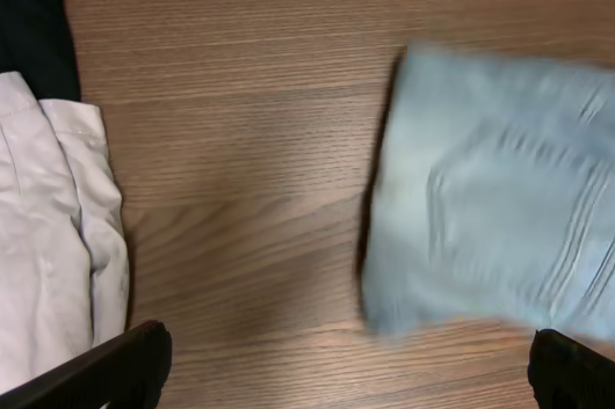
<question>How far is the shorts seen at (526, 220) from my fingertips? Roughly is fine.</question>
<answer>~30 centimeters</answer>
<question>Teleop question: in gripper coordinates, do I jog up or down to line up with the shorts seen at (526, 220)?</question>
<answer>down</answer>
